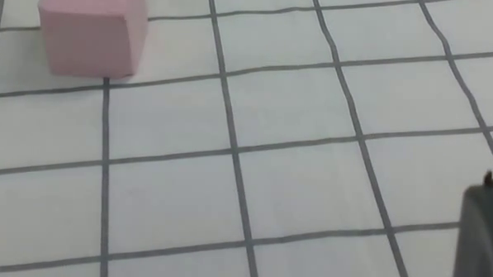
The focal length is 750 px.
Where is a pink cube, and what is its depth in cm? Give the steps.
Pixel: (92, 17)
Edges: (38, 16), (147, 21)
Size in the image = √((147 - 38)² + (21 - 16)²) = 109 px
Physical size ≈ 4.4 cm
Distance from the camera = focal length · physical size / size in the image = 750 · 4.4 / 109 = 30.3 cm
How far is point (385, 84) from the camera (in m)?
0.299
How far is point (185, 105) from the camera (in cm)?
29.3
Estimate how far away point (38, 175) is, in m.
0.269
